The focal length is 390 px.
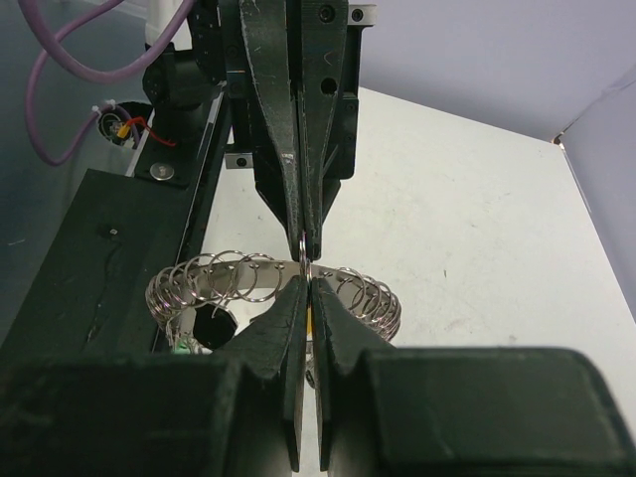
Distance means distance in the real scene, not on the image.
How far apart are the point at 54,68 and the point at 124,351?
1.442 ft

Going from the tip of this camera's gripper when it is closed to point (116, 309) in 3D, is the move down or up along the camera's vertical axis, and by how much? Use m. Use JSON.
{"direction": "down", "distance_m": 0.058}

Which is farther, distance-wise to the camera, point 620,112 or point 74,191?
point 620,112

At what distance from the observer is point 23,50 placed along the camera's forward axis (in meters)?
0.565

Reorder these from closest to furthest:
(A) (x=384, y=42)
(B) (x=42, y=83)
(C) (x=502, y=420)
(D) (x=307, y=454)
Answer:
(C) (x=502, y=420)
(D) (x=307, y=454)
(B) (x=42, y=83)
(A) (x=384, y=42)

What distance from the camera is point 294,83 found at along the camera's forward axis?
0.621 feet

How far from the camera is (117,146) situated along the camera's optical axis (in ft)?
1.730

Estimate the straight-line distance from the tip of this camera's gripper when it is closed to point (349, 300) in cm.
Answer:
4.8

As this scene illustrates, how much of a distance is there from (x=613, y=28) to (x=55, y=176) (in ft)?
3.067

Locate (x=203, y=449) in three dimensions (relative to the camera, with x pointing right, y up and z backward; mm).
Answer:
(-9, -18, -32)

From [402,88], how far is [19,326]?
2.499 feet

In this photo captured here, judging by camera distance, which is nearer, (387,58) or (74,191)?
(74,191)

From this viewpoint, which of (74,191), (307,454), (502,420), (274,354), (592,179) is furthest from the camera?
(592,179)

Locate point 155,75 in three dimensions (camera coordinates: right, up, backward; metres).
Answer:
(-0.187, 0.189, -0.453)

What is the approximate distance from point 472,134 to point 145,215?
0.641m

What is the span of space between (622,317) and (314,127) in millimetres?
704

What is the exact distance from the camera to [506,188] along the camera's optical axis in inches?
28.75

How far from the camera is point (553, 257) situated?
66.4 centimetres

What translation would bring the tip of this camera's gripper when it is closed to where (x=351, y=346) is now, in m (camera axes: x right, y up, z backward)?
(0.010, -0.004, 0.068)

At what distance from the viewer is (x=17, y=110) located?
509mm

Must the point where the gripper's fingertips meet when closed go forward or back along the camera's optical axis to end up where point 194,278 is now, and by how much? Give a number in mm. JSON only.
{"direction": "forward", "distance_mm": 33}

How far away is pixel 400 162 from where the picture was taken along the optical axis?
681 millimetres

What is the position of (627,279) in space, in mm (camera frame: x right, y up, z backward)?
(548, -75, -680)

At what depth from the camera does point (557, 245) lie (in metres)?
0.686

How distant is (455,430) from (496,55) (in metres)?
0.876

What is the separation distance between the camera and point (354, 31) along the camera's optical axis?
211 millimetres
